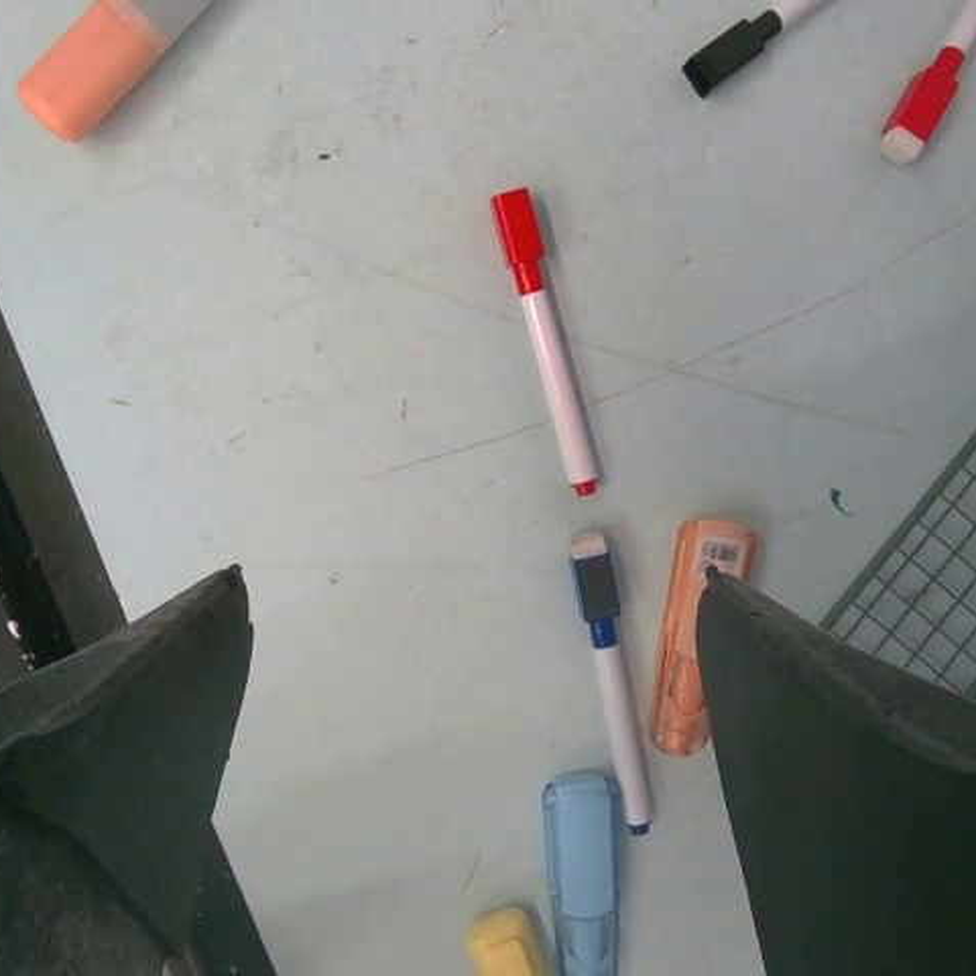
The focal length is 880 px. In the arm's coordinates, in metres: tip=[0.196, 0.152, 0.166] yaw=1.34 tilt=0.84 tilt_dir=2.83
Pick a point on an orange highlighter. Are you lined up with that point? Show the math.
Orange highlighter: at (716, 543)
Going straight down, the gripper lands at: (434, 511)
Gap right in the image ≈ 0.096 m
Gap up in the image ≈ -0.010 m
Image right, in the arm's axes = (cos(yaw), sin(yaw)) = (cos(1.34), sin(1.34)) = (0.229, 0.973)
Image up, in the arm's axes = (-sin(yaw), cos(yaw)) = (-0.973, 0.229)
Move = gap right × image right + gap up × image up = 0.096 × (0.229, 0.973) + (-0.010) × (-0.973, 0.229) = (0.032, 0.091) m
Goal = tip + move = (0.196, 0.152) + (0.032, 0.091) = (0.228, 0.243) m
Distance to move = √(0.032² + 0.091²) = 0.096 m
Lined up (within 0.02 m)? 0.096 ≥ 0.02, so no
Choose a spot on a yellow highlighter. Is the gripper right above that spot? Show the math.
Yellow highlighter: at (513, 936)
Going straight down, the gripper lands at: (434, 511)
Gap right in the image ≈ 0.027 m
Gap up in the image ≈ -0.151 m
Image right, in the arm's axes = (cos(yaw), sin(yaw)) = (cos(1.34), sin(1.34)) = (0.229, 0.973)
Image up, in the arm's axes = (-sin(yaw), cos(yaw)) = (-0.973, 0.229)
Move = gap right × image right + gap up × image up = 0.027 × (0.229, 0.973) + (-0.151) × (-0.973, 0.229) = (0.153, -0.008) m
Goal = tip + move = (0.196, 0.152) + (0.153, -0.008) = (0.349, 0.144) m
Distance to move = √(0.153² + (-0.008)²) = 0.153 m
Lined up (within 0.02 m)? 0.153 ≥ 0.02, so no
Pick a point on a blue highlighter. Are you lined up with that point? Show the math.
Blue highlighter: at (578, 802)
Going straight down, the gripper lands at: (434, 511)
Gap right in the image ≈ 0.049 m
Gap up in the image ≈ -0.101 m
Image right, in the arm's axes = (cos(yaw), sin(yaw)) = (cos(1.34), sin(1.34)) = (0.229, 0.973)
Image up, in the arm's axes = (-sin(yaw), cos(yaw)) = (-0.973, 0.229)
Move = gap right × image right + gap up × image up = 0.049 × (0.229, 0.973) + (-0.101) × (-0.973, 0.229) = (0.109, 0.025) m
Goal = tip + move = (0.196, 0.152) + (0.109, 0.025) = (0.305, 0.177) m
Distance to move = √(0.109² + 0.025²) = 0.112 m
Lined up (within 0.02 m)? 0.112 ≥ 0.02, so no
